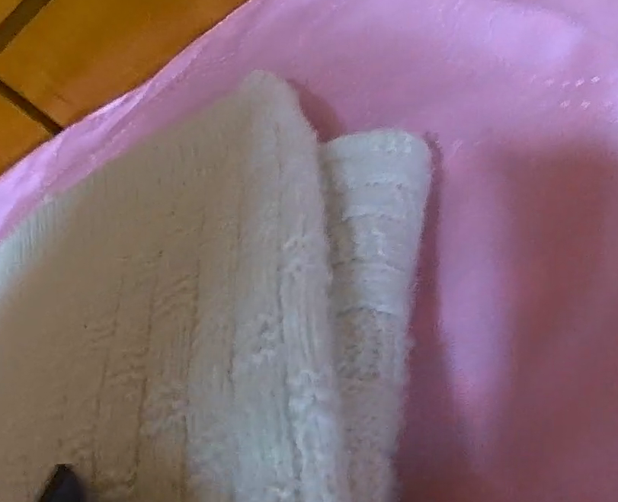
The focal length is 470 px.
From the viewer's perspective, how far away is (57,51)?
1.271 ft

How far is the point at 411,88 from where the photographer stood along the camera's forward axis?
195 millimetres

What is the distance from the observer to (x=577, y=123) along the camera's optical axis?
5.67 inches

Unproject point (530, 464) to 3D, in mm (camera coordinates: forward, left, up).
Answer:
(93, -54, -45)

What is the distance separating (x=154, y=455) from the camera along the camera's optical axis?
0.320ft

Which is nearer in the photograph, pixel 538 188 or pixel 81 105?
pixel 538 188

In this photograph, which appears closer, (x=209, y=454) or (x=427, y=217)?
(x=209, y=454)

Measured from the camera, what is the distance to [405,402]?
0.386ft

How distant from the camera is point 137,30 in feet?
1.285

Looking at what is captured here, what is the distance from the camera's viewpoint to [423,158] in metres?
0.155

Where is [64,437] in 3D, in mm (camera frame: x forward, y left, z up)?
(117, 72, -53)

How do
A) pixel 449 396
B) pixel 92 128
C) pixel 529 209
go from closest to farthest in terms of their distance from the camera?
pixel 449 396 → pixel 529 209 → pixel 92 128

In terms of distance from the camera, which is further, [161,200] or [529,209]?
[161,200]

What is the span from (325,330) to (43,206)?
0.739ft

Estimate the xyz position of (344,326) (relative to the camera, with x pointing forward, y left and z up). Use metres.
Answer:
(0.112, -0.009, -0.018)

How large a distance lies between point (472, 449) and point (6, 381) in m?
0.173

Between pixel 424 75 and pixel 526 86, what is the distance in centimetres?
4.7

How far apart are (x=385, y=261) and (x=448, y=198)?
43 mm

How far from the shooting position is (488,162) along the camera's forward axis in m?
0.153

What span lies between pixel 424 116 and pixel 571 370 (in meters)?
0.114

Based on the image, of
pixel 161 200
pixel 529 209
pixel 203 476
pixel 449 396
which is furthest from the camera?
pixel 161 200

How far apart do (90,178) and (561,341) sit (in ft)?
0.774

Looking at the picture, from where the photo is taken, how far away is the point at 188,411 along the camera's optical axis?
10.1 centimetres
